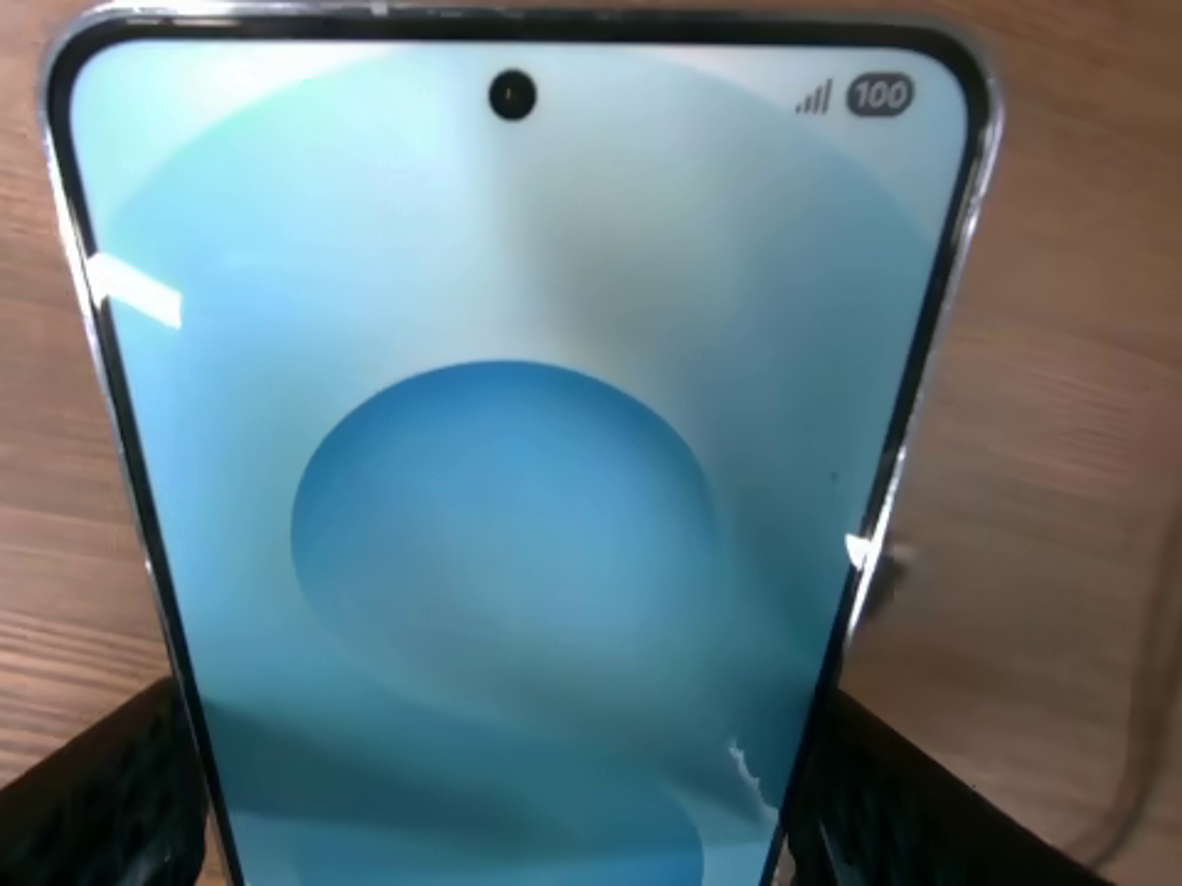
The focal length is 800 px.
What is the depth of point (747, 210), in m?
0.063
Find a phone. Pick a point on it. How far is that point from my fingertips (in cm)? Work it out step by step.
Where the fingertips would meet: at (493, 727), depth ~ 9.5 cm
Phone: at (518, 259), depth ~ 6.5 cm
Ahead = object depth - fingertip depth = 6.5 - 9.5 = -3.0 cm
Right of the fingertips ~ 0.2 cm
Down from the fingertips ~ -4.9 cm
Distance = sqrt(ahead**2 + right**2 + down**2) = sqrt((-3.0)**2 + 0.2**2 + (-4.9)**2) = 5.7 cm
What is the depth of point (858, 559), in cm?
7.7
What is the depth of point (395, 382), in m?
0.071
